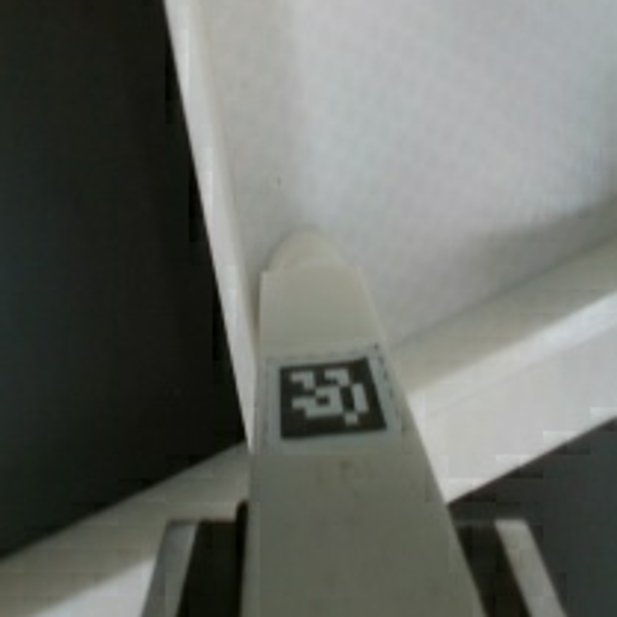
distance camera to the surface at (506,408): 16.3 cm.
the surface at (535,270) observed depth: 18.1 cm.
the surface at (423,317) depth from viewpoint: 18.0 cm.
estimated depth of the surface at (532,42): 16.8 cm.
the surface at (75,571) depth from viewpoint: 16.9 cm.
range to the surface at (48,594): 16.6 cm.
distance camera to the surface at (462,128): 17.0 cm.
